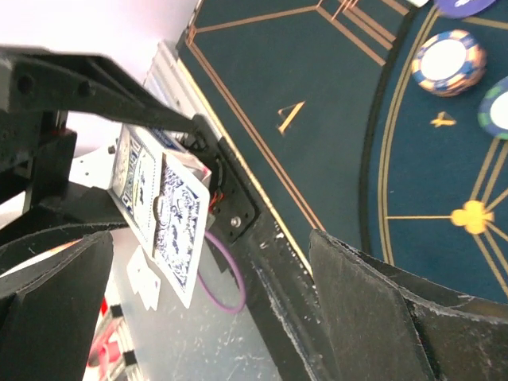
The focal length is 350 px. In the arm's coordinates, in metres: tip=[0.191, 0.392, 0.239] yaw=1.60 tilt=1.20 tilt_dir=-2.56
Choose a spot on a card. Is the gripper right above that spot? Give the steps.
Card: pixel (183, 202)
Where the gripper would land: (428, 243)
Gap right in the picture ~ -0.016 m
Gap up in the picture ~ 0.023 m
Picture right, in the arm's axes = (cos(yaw), sin(yaw)) = (cos(1.60), sin(1.60)) = (-0.029, 1.000)
Picture up, in the arm's axes = (-sin(yaw), cos(yaw)) = (-1.000, -0.029)
Move = gap right * picture right + gap up * picture up = -0.016 * (-0.029, 1.000) + 0.023 * (-1.000, -0.029) = (-0.023, -0.017) m
New position = tip + move = (0.191, 0.392) + (-0.023, -0.017) = (0.168, 0.375) m
Distance to move = sqrt((-0.023)**2 + (-0.017)**2) = 0.029 m
Lined up (within 0.02 m)? 0.029 >= 0.02, so no
